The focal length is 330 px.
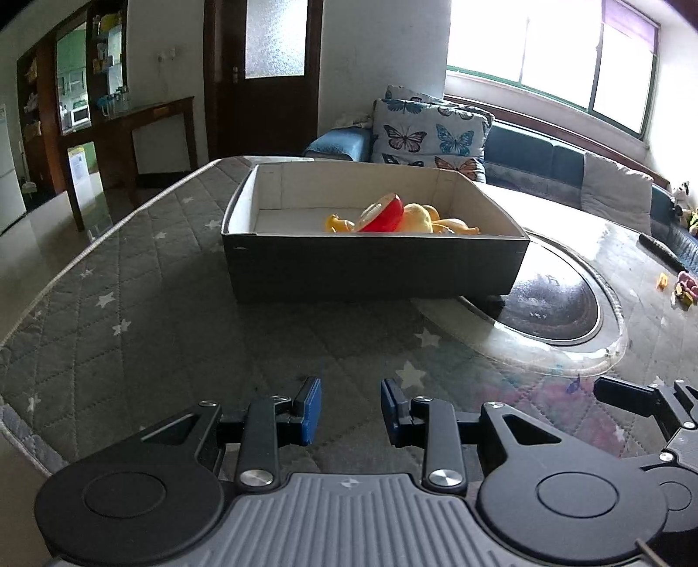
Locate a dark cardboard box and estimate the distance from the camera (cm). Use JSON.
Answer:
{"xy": [371, 266], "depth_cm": 26.9}

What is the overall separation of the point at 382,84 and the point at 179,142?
1580mm

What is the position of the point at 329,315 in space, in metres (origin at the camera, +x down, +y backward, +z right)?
(0.007, -0.281, -0.020)

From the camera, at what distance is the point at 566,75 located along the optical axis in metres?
1.733

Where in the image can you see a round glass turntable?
[554, 305]

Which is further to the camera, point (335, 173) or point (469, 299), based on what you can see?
point (335, 173)

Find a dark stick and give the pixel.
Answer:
[660,251]

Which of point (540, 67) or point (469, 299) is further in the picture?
point (540, 67)

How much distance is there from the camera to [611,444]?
0.184 m

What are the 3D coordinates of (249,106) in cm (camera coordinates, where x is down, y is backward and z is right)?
(-149.0, -199.4, -76.1)

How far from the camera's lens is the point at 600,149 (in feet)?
5.538

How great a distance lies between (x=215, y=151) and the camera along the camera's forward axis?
2.089 m

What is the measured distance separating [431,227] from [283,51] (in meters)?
2.442

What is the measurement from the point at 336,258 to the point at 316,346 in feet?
0.233

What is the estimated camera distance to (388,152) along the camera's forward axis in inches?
60.41

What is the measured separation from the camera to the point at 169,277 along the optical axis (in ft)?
1.012

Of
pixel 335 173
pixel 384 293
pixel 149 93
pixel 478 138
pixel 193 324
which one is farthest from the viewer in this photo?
pixel 149 93

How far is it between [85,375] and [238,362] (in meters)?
0.145

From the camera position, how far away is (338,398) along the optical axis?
217 mm

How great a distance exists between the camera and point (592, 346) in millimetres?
273
